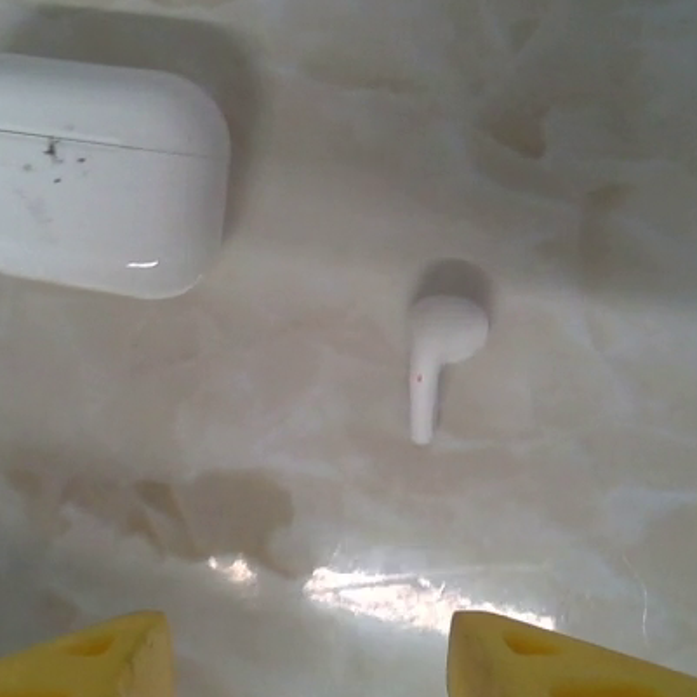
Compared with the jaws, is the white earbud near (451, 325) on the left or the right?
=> Right.
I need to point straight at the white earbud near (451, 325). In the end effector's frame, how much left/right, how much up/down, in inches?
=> Right 1.2 inches, up 0.9 inches.
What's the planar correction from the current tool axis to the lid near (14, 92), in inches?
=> Left 2.2 inches, up 2.6 inches.
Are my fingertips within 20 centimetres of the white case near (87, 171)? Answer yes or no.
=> Yes.
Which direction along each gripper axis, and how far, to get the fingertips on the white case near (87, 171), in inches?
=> Left 1.7 inches, up 2.1 inches, forward 2.6 inches.
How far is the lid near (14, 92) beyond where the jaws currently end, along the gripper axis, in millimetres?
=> 73 millimetres.
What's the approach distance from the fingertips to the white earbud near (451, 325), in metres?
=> 0.065 metres.
